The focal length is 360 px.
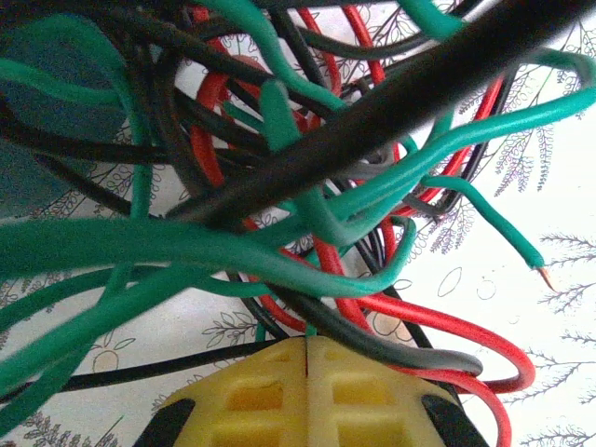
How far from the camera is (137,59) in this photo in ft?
0.221

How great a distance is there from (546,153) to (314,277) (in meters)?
0.100

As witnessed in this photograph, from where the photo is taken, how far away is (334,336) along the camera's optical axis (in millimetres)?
63

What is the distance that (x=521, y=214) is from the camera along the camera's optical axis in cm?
11.4

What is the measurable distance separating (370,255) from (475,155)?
4.8 centimetres

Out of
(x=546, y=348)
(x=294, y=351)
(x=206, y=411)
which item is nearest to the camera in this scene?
(x=206, y=411)

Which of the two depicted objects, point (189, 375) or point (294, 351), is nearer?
point (294, 351)

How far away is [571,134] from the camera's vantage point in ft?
0.383

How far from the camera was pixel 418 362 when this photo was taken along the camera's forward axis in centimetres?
7.1

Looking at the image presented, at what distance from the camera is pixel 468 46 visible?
35mm

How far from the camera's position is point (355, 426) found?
0.059 meters

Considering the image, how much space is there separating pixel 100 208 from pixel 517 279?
134 mm

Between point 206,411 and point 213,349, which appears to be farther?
point 213,349

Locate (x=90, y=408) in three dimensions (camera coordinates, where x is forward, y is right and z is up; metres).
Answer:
(0.109, -0.064, -0.056)

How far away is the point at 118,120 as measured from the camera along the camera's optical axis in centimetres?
11.0

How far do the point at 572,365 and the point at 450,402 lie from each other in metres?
0.073

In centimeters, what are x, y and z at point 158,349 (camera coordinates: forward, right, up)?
(11.1, -4.4, -3.9)
